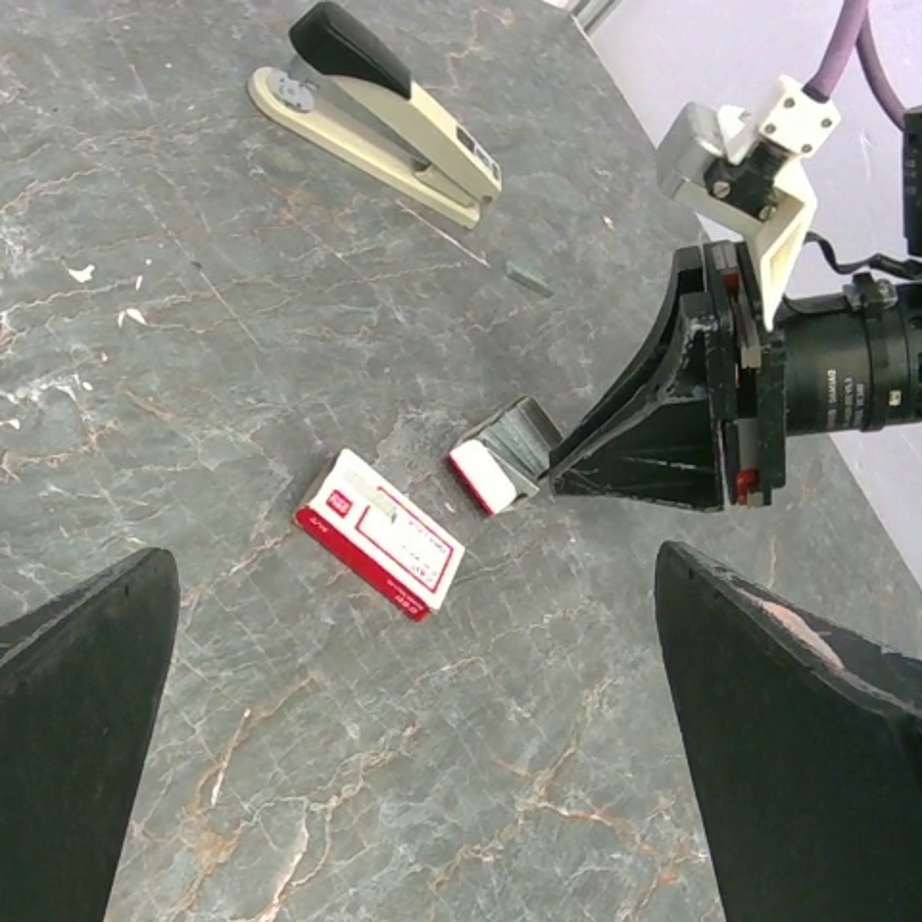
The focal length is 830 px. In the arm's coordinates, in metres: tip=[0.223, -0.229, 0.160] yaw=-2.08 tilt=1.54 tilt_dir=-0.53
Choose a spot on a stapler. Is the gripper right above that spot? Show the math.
Stapler: pixel (346, 97)
Spot straight below the gripper: (127, 776)
Offset right in the image ≈ 0.038 m
Offset up in the image ≈ 0.381 m
Image right, in the arm's axes = (cos(yaw), sin(yaw)) = (cos(-2.08), sin(-2.08)) = (-0.487, -0.873)
Image up, in the arm's axes = (-sin(yaw), cos(yaw)) = (0.873, -0.487)
Move = offset right * image right + offset up * image up = 0.038 * (-0.487, -0.873) + 0.381 * (0.873, -0.487) = (0.314, -0.219) m
New position = tip + move = (0.223, -0.229) + (0.314, -0.219) = (0.537, -0.448) m
Distance to move = sqrt(0.314^2 + (-0.219)^2) = 0.383 m
Lined up (within 0.02 m)? 0.383 >= 0.02, so no
